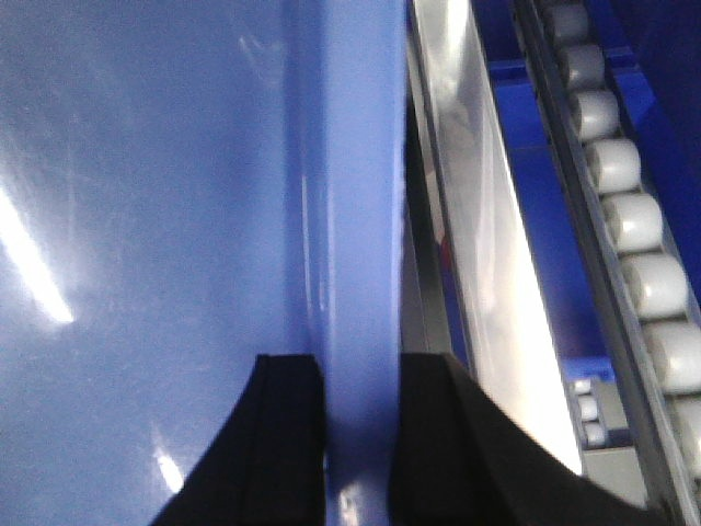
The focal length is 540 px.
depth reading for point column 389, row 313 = 9 cm
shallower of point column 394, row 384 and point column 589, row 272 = point column 394, row 384
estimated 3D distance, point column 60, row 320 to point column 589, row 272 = 26 cm
